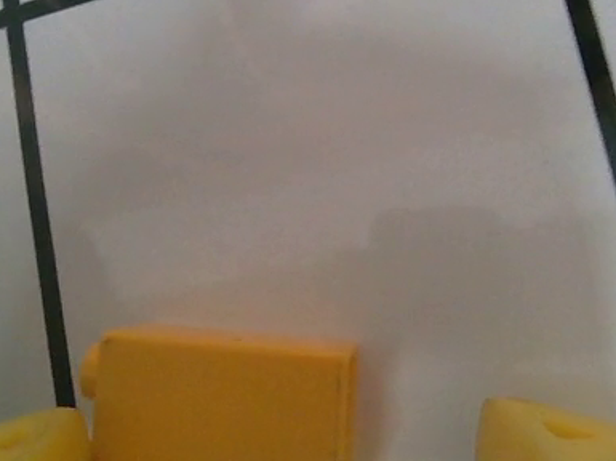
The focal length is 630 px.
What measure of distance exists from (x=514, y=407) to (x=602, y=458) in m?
0.015

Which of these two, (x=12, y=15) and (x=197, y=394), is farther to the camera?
(x=12, y=15)

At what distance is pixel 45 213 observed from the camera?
115 millimetres

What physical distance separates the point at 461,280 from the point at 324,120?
0.114 ft

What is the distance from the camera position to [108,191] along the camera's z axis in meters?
0.113

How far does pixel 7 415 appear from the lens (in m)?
0.113

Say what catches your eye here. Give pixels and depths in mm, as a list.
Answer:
- yellow-orange brick (221, 447): 94 mm

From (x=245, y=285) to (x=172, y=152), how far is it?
0.089 feet

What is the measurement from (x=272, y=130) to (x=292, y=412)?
0.153 feet

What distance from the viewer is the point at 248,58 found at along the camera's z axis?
0.110 m

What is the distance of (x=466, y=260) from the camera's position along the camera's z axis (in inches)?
4.05

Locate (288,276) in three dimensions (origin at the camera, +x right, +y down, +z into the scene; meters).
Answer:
(-0.003, 0.008, 0.107)

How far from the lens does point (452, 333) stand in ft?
0.336

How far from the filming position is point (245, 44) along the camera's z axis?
11.1 cm

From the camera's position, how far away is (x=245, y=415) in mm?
94

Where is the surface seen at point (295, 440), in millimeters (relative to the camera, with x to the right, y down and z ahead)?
(-2, 30, 92)

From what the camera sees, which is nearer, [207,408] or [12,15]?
[207,408]
